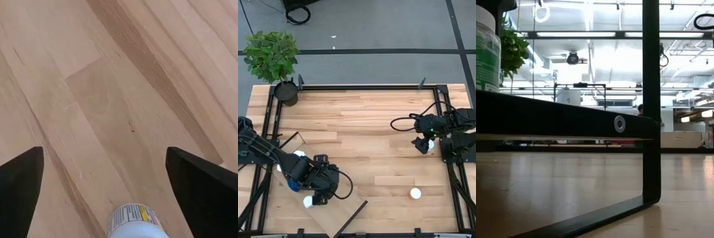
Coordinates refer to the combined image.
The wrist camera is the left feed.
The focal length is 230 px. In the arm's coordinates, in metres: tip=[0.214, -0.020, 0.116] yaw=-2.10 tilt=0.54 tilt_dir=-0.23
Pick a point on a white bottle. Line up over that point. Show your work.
White bottle: at (136, 226)
Going straight down, the gripper lands at: (118, 153)
Error right in the image ≈ 0.014 m
Error up in the image ≈ -0.051 m
Image right, in the arm's axes = (cos(yaw), sin(yaw)) = (cos(-2.10), sin(-2.10)) = (-0.505, -0.863)
Image up, in the arm's axes = (-sin(yaw), cos(yaw)) = (0.863, -0.505)
Move = error right · image right + error up · image up = 0.014 · (-0.505, -0.863) + (-0.051) · (0.863, -0.505) = (-0.051, 0.014) m
Target = tip + move = (0.214, -0.020) + (-0.051, 0.014) = (0.163, -0.006) m
Distance to move = √((-0.051)² + 0.014²) = 0.053 m
Lined up to begin with (within 0.02 m)? 0.053 ≥ 0.02, so no
